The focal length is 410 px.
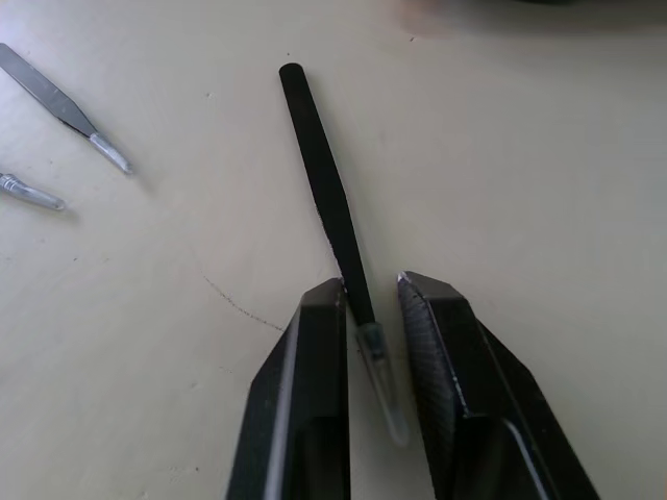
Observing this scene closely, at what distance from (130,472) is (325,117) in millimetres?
109

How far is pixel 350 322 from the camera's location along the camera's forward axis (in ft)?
0.32

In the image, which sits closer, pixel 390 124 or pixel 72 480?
pixel 72 480

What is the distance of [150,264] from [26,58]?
110 millimetres

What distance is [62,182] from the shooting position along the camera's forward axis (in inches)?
5.09

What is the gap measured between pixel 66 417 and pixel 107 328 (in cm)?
2.2

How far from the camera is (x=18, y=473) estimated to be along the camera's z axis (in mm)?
93

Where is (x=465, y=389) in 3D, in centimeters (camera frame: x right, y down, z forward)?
(2.0, 2.1, 6.2)

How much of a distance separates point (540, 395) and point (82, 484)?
0.10 metres

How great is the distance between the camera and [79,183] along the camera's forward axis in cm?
12.8

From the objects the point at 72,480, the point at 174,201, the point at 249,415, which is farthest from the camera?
the point at 174,201

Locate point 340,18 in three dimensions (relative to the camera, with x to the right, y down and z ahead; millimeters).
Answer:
(3, -87, 155)

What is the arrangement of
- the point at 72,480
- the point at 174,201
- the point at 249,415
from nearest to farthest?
1. the point at 249,415
2. the point at 72,480
3. the point at 174,201

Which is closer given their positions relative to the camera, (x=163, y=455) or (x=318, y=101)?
(x=163, y=455)

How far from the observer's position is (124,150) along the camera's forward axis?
5.21 inches

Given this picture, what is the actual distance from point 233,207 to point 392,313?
5.4cm

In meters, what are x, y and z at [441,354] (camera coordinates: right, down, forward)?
(0.018, 0.017, 0.067)

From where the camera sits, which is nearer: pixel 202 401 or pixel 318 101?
pixel 202 401

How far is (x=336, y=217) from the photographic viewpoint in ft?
0.37

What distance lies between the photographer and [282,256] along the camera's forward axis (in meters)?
0.11

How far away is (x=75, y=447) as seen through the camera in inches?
3.72

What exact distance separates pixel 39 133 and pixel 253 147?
7.7cm

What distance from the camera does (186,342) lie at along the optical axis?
10.3 centimetres
